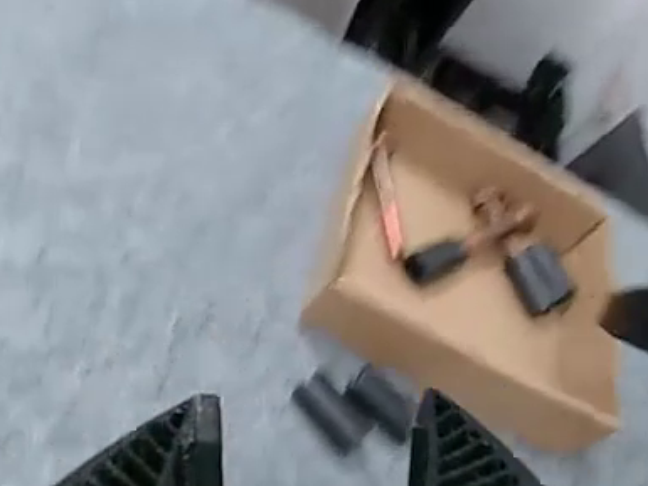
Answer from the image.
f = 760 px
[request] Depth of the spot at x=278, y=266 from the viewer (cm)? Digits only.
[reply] 34.7
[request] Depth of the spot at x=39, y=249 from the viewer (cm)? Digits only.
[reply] 30.0
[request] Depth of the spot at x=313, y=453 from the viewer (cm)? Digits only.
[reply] 30.3
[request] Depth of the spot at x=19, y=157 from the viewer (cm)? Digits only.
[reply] 32.1
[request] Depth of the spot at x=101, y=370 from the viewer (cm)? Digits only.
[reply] 28.3
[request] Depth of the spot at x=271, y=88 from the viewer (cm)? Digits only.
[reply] 41.0
